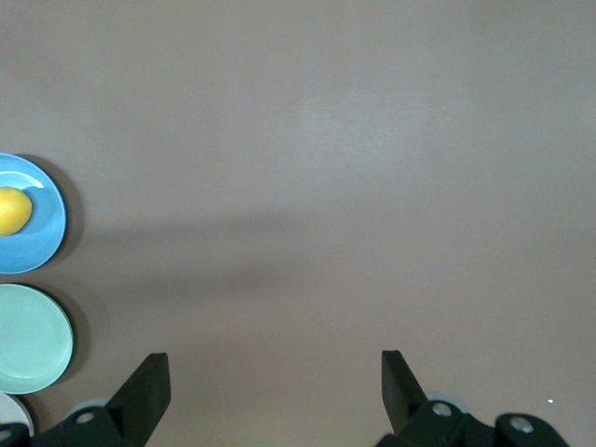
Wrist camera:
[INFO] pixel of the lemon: column 12, row 209
